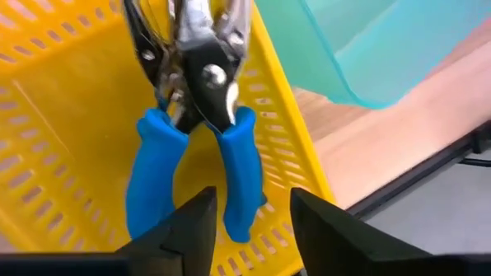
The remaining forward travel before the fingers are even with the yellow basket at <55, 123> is 37 millimetres.
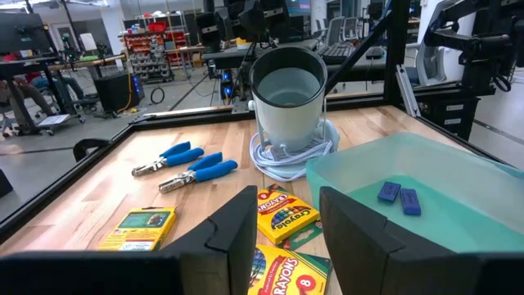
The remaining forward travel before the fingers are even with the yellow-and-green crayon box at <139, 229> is 186 millimetres.
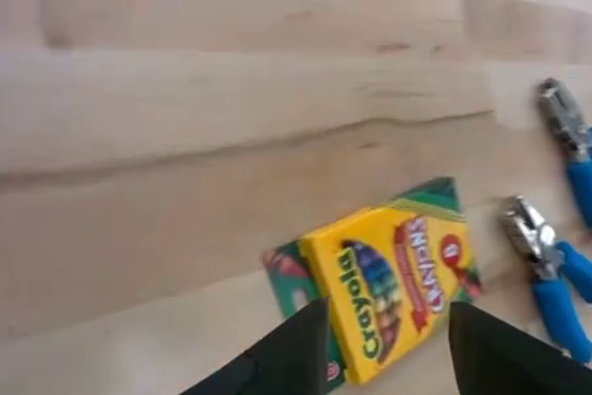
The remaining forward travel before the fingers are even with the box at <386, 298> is 83 millimetres.
